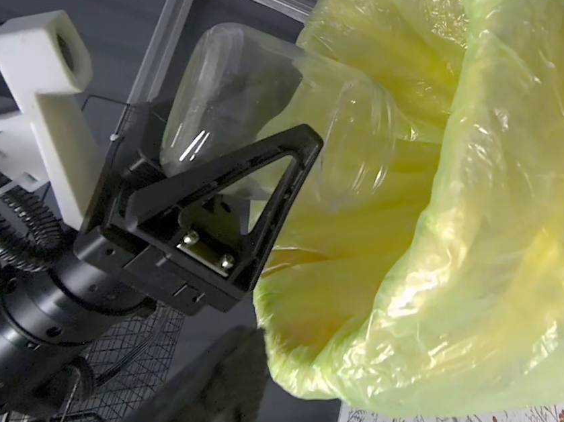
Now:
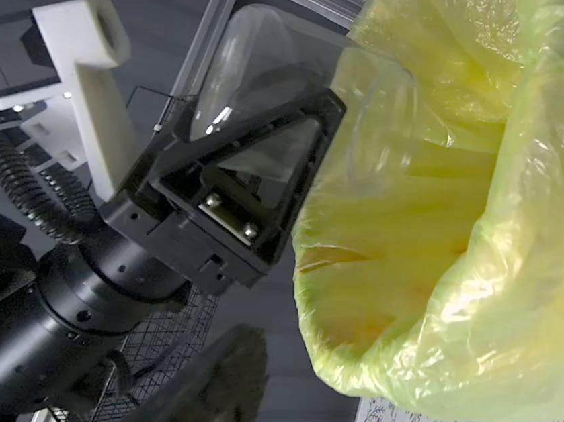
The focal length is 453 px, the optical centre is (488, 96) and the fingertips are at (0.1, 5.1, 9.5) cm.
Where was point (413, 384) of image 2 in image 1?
[364, 382]
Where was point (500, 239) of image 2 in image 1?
[443, 228]
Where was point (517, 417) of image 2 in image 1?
[480, 407]
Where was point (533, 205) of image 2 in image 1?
[476, 192]
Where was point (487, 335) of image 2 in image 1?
[437, 327]
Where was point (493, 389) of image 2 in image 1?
[446, 381]
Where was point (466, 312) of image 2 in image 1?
[413, 305]
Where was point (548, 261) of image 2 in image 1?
[495, 248]
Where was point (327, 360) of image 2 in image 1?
[283, 364]
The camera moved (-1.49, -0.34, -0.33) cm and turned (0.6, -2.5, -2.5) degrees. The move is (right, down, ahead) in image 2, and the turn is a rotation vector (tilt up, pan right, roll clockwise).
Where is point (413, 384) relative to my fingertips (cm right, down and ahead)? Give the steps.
Match in image 1: (364, 382)
Lens distortion: small
With the camera's turn undone = (364, 382) rotated by (-0.6, 2.5, 2.5) degrees = (372, 380)
Disparity in x = 372 - 413 = -41 px
Pixels from centre = 372 - 488 = -116 px
Depth = (focal length * move right - pixels from centre * move ahead) / disparity = (453 * (-1.49) - (-116) * (-0.33)) / (-41) = (-674.97 - 38.28) / (-41) = -713.25 / (-41) = 17.4 cm
Right of the camera ~ -2.9 cm
Down from the camera ~ 10.3 cm
Offset = (right, down, depth) - fingertips = (-2.9, 10.3, 17.4) - (0.1, 5.1, 9.5) = (-3.0, 5.2, 7.9) cm
Between the fingers? no
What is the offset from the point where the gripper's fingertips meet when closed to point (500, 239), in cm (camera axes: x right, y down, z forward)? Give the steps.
Match in image 1: (443, 228)
Lens distortion: small
With the camera's turn undone = (443, 228) rotated by (-0.6, 2.5, 2.5) degrees = (457, 231)
Disparity in x = 457 - 500 = -43 px
Pixels from centre = 457 - 488 = -31 px
Depth = (focal length * move right - pixels from centre * move ahead) / disparity = (453 * (-1.49) - (-31) * (-0.33)) / (-43) = (-674.97 - 10.23) / (-43) = -685.2 / (-43) = 15.9 cm
Right of the camera ~ 0.4 cm
Down from the camera ~ 4.7 cm
Offset = (right, down, depth) - fingertips = (0.4, 4.7, 15.9) - (0.1, 5.1, 9.5) = (0.3, -0.4, 6.4) cm
Between the fingers? no
